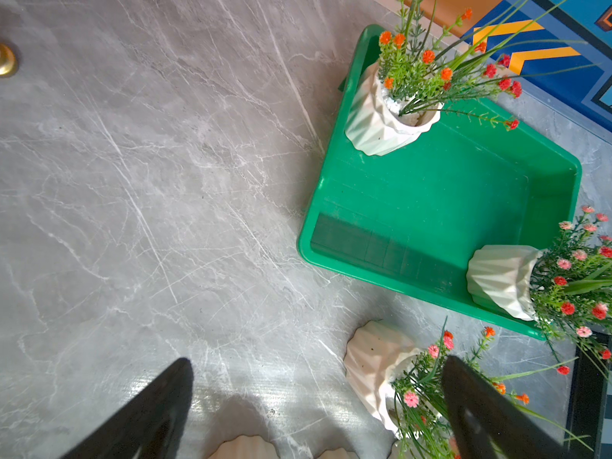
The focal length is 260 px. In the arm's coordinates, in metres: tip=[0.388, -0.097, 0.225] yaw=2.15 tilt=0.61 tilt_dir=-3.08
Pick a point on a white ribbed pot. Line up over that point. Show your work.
White ribbed pot: at (376, 132)
Where the gripper would land: (260, 282)
Error right in the picture ≈ 0.116 m
Error up in the picture ≈ 0.154 m
Picture right, in the arm's axes = (cos(yaw), sin(yaw)) = (cos(2.15), sin(2.15)) = (-0.547, 0.837)
Picture up, in the arm's axes = (-sin(yaw), cos(yaw)) = (-0.837, -0.547)
Move = error right · picture right + error up · picture up = 0.116 · (-0.547, 0.837) + 0.154 · (-0.837, -0.547) = (-0.192, 0.013) m
Goal = tip + move = (0.388, -0.097) + (-0.192, 0.013) = (0.196, -0.084) m
Distance to move = √((-0.192)² + 0.013²) = 0.192 m
Lined up before moving (within 0.02 m)? 0.192 ≥ 0.02, so no
